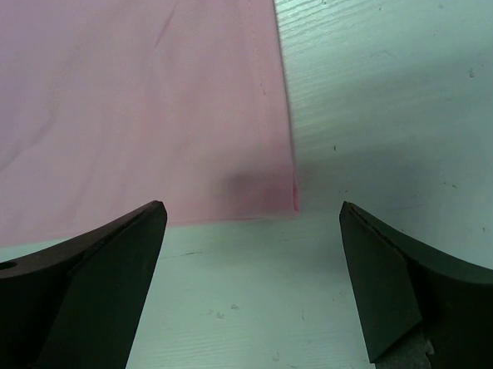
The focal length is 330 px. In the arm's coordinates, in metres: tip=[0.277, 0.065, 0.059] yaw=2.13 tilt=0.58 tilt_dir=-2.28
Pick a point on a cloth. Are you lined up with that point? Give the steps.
Cloth: at (143, 94)
Spot straight below the gripper: (271, 175)
Offset right in the picture ≈ -0.077 m
Offset up in the picture ≈ 0.046 m
Picture right, in the arm's axes = (cos(yaw), sin(yaw)) = (cos(2.13), sin(2.13)) = (-0.531, 0.848)
Picture up, in the arm's axes = (-sin(yaw), cos(yaw)) = (-0.848, -0.531)
Move = offset right × picture right + offset up × picture up = -0.077 × (-0.531, 0.848) + 0.046 × (-0.848, -0.531) = (0.002, -0.090) m
Target = tip + move = (0.277, 0.065) + (0.002, -0.090) = (0.279, -0.025) m
Length of the move = √(0.002² + (-0.090)²) = 0.090 m
Lined up (within 0.02 m)? 0.090 ≥ 0.02, so no
